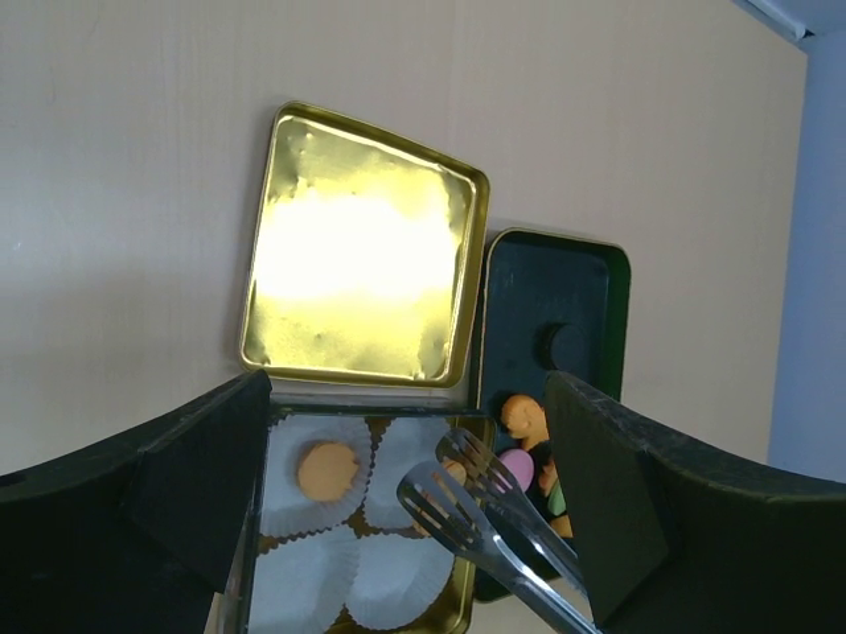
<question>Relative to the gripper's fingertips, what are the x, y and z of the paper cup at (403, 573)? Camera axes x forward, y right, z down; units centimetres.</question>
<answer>(24.0, -1.2, 17.2)</answer>
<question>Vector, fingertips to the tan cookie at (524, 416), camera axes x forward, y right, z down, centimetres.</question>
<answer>(29.1, 8.9, 6.2)</answer>
